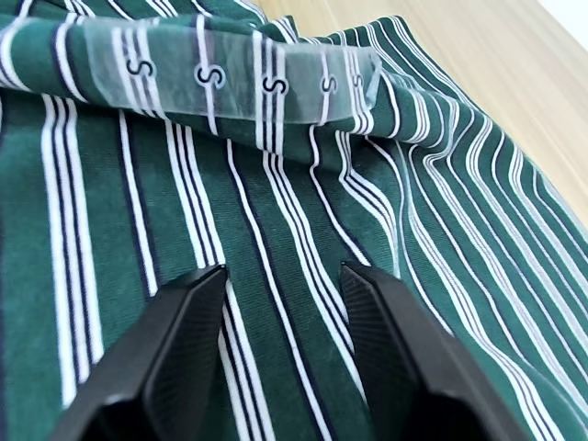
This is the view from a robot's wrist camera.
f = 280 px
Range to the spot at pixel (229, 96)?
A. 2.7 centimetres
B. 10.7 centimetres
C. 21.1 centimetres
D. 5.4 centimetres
B.
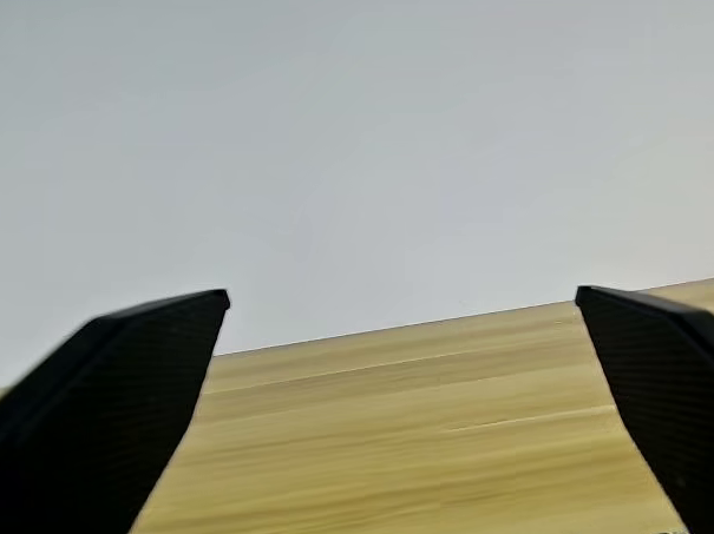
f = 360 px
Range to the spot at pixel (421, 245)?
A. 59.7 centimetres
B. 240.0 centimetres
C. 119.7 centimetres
A.
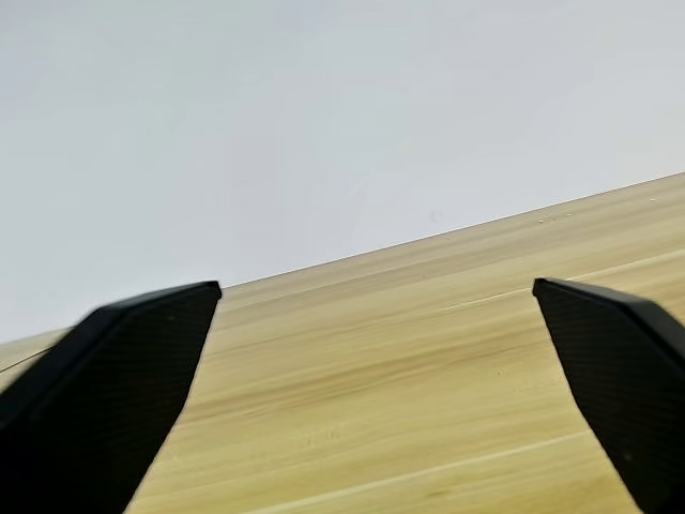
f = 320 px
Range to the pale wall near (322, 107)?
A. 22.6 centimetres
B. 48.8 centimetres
B.
